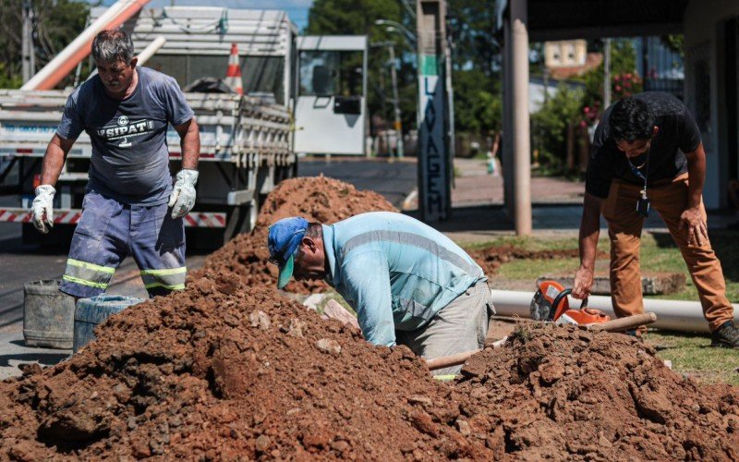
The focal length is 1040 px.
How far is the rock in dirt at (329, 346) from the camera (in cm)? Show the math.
Endpoints: (315, 343), (341, 348)
True size ≈ 12.0 cm
Size in the image = √((341 − 315)² + (348 − 343)²) = 26 px
Distance from the camera = focal length × true size / size in the image = 1040 × 12.0 / 26 = 480.0 cm
